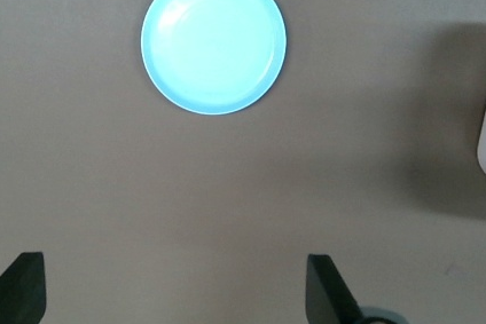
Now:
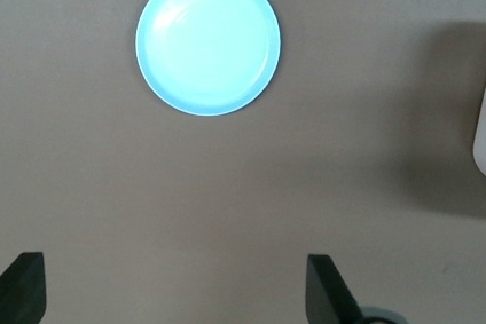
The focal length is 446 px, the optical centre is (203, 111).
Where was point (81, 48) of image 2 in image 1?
[86, 46]
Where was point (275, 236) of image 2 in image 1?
[278, 236]
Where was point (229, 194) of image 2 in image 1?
[233, 193]
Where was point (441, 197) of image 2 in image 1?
[445, 198]
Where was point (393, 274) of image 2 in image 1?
[396, 275]
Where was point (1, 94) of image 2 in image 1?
[5, 91]
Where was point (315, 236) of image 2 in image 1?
[318, 236]
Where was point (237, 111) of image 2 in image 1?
[242, 110]
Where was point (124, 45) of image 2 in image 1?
[129, 43]
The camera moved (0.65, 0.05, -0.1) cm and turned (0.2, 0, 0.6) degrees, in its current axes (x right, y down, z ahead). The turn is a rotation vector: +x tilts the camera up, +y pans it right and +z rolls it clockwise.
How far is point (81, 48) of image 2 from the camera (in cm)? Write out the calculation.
Match in image 1: (86, 46)
Lens distortion: small
Without the rotation = (86, 46) rotated by (-0.2, 0, -0.6) degrees = (85, 49)
Shift in x = 85 - 81 = 4 px, too small to triangulate
Estimated depth ≈ 59.8 cm
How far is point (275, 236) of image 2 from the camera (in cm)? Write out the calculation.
Match in image 1: (278, 236)
Lens distortion: small
Without the rotation = (278, 236) rotated by (-0.2, 0, -0.6) degrees = (279, 237)
Shift in x = 279 - 275 = 4 px, too small to triangulate
Estimated depth ≈ 62.1 cm
